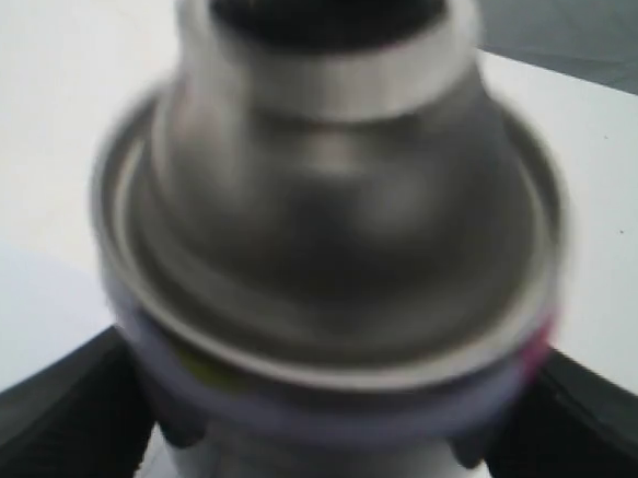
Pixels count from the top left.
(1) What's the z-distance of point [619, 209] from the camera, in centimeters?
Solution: 26.0 cm
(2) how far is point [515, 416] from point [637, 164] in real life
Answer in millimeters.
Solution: 238 mm
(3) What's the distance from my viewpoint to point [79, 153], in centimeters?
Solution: 27.6 cm
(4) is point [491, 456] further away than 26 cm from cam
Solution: no
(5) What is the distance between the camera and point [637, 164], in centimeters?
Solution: 28.3 cm
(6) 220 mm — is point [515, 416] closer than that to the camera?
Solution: yes
